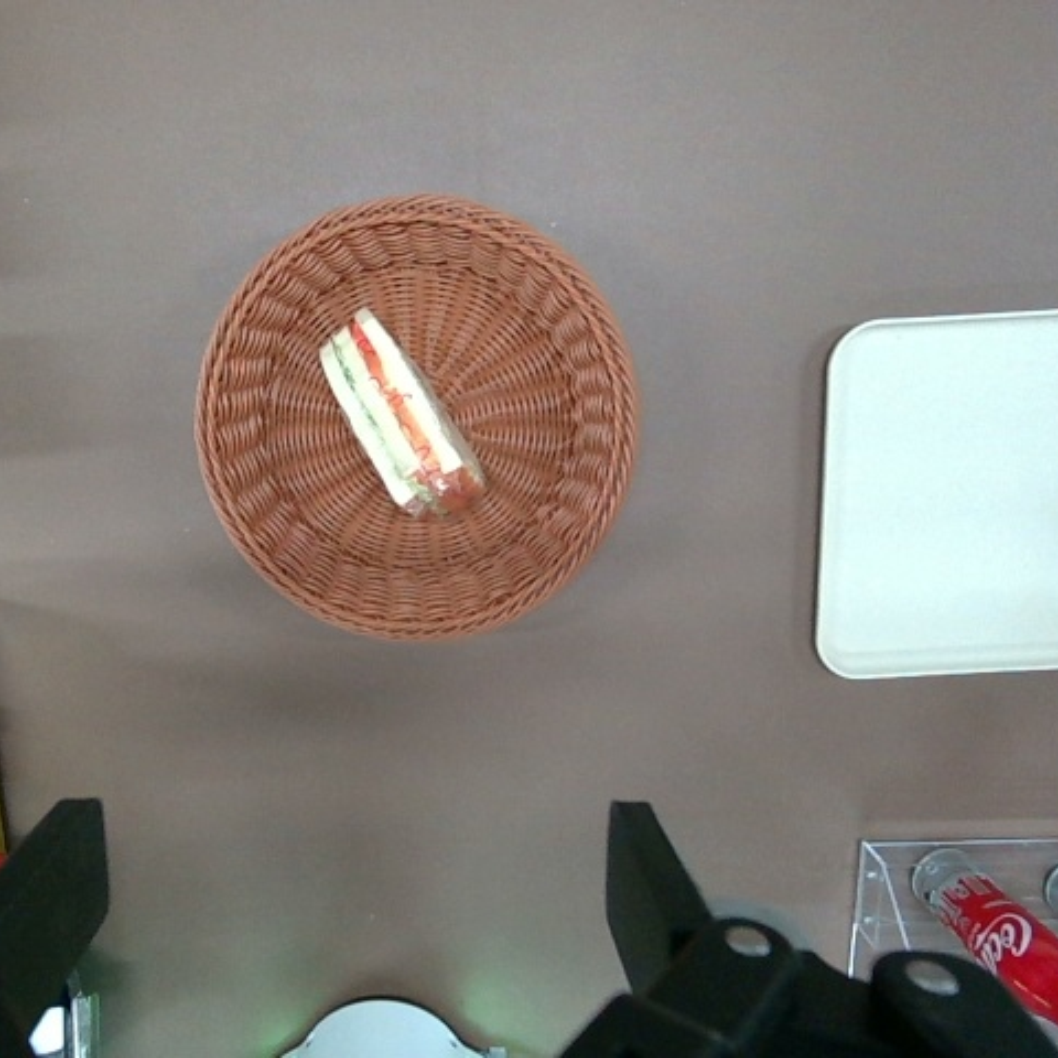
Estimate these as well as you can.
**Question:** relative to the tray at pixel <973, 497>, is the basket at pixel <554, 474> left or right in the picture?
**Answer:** Left.

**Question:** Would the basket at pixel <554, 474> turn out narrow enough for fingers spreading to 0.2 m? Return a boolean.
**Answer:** False

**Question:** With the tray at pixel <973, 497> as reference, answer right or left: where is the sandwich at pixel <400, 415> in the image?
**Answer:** Left.

